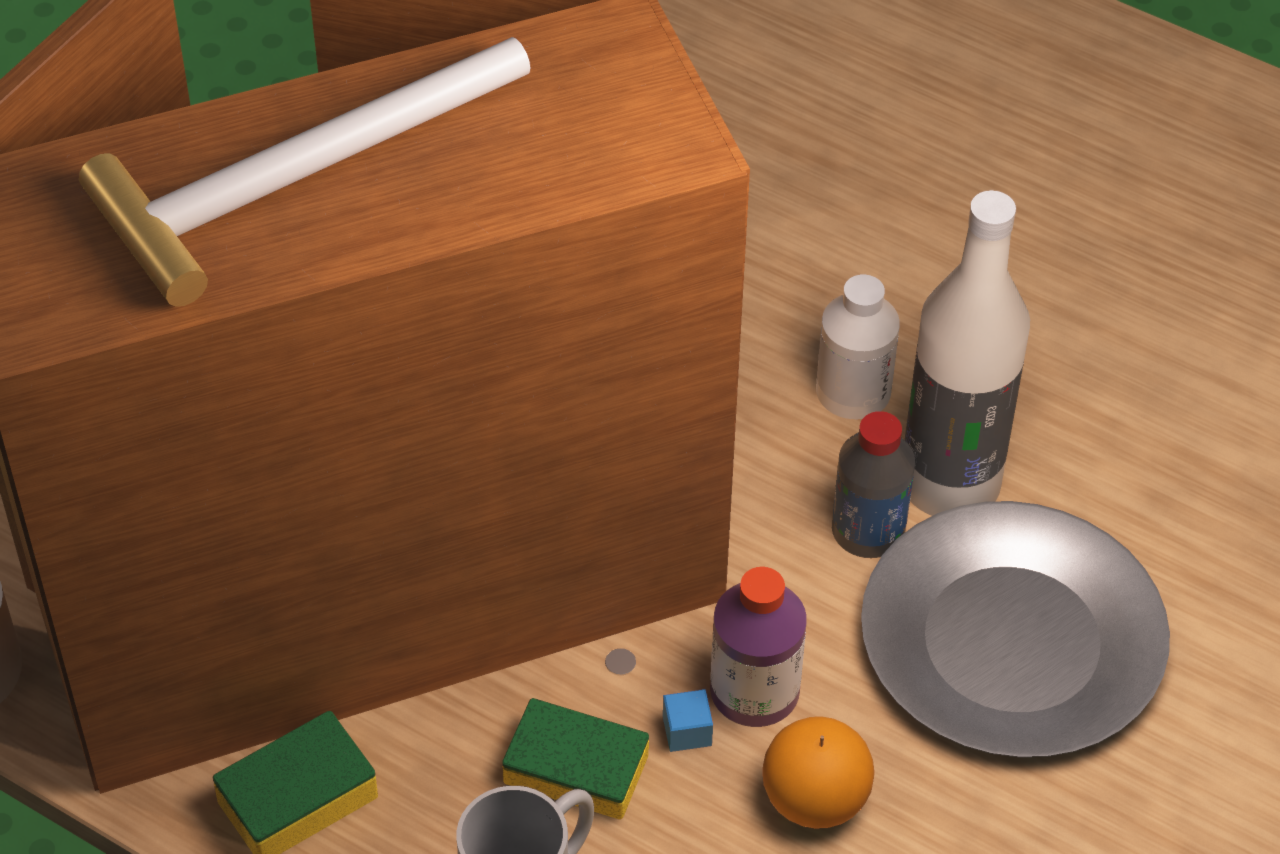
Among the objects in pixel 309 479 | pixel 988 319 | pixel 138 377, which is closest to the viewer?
pixel 138 377

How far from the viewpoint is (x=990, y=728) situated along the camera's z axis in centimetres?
198.4

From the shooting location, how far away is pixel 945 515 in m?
2.087

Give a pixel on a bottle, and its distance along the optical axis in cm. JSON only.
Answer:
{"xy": [757, 649], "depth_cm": 192.6}

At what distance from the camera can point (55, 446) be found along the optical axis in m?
1.668

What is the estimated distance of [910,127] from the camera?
2359 millimetres

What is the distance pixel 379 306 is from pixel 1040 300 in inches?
28.93

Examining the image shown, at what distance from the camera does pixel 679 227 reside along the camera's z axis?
1724 mm

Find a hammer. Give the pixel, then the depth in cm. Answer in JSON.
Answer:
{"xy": [278, 167], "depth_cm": 168.0}

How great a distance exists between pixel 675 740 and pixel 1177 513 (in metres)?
0.430

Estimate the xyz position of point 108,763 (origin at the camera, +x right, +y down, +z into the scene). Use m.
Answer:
(-0.361, 0.229, 1.936)

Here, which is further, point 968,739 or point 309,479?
point 968,739

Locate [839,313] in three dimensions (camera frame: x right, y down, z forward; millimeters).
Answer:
(148, -84, 2106)

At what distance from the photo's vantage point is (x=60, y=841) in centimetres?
299.7

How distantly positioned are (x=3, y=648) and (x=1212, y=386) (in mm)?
927

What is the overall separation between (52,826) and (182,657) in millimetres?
1209

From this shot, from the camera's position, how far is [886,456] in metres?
2.014

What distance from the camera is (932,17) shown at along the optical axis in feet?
8.003

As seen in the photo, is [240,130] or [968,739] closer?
[240,130]
